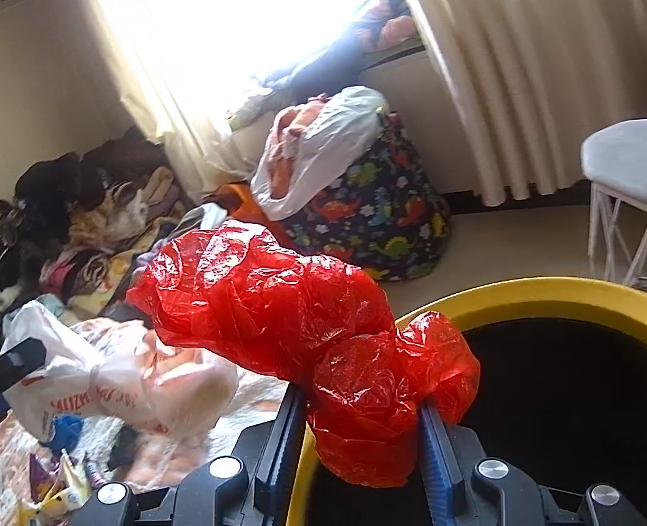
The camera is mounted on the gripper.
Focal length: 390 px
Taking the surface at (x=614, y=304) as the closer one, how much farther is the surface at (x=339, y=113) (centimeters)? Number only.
86.0

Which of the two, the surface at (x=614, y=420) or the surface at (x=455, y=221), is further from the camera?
surface at (x=455, y=221)

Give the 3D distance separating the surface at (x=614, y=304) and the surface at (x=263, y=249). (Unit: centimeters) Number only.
20.5

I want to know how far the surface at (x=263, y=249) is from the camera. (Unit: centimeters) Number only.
13.1

